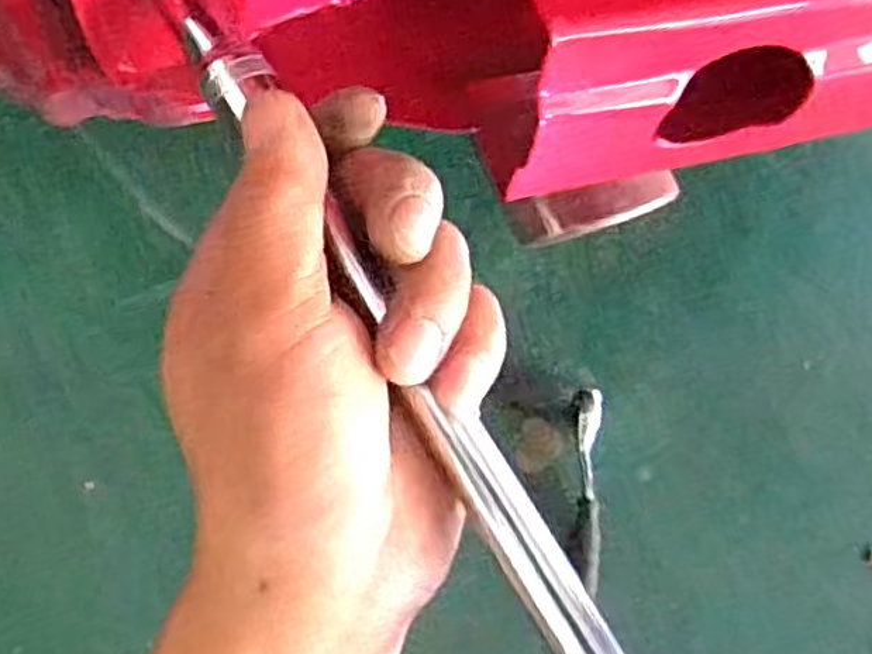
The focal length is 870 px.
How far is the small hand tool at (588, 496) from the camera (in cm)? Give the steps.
Opposite edges: (591, 388), (589, 595)
Actual size across the line of sight ≈ 15.0 cm
Size in the image = √((591 − 589)² + (595 − 388)²) = 207 px
Depth = focal length × actual size / size in the image = 870 × 15.0 / 207 = 63.0 cm
